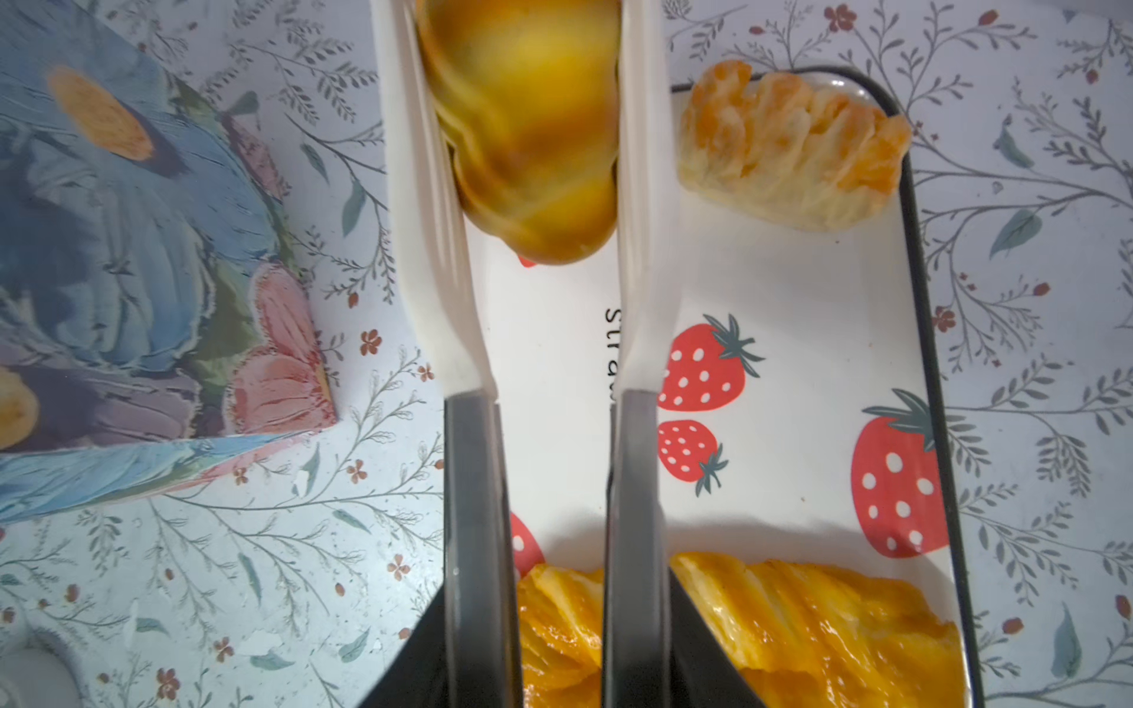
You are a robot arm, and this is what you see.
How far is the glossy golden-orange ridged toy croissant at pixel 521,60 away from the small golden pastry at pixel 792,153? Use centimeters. It's about 17.0 centimeters.
